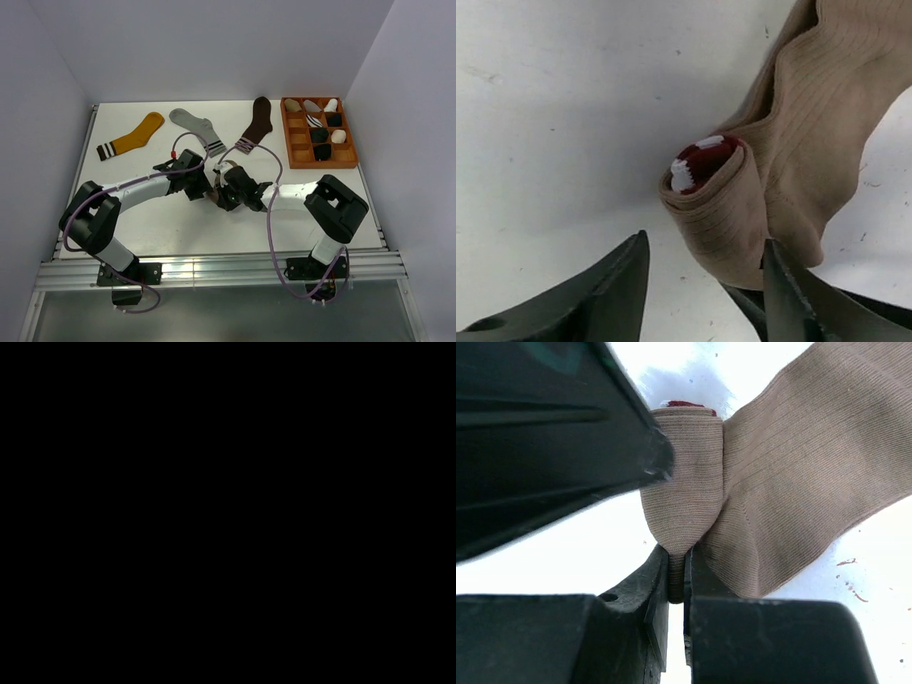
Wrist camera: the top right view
Which one is more in the foreground, the taupe sock near column 876, row 57 or pixel column 889, row 307? Answer: pixel column 889, row 307
What distance separates pixel column 569, row 55 from the camera? No need to be exact. Spell it out. Answer: one hundred forty-two millimetres
Does pixel column 671, row 183 lie beyond 70 millimetres of the camera? Yes or no? Answer: yes
Does the camera see pixel column 686, row 322 at a greater distance than pixel column 538, row 150? Yes or no? Answer: yes
Which is at less depth: pixel column 819, row 214 or pixel column 883, row 211? Answer: pixel column 819, row 214
Measure pixel column 569, row 55 to the taupe sock near column 876, row 57, straight line. No need to be exact. Spell it out. Answer: one hundred twenty-three millimetres
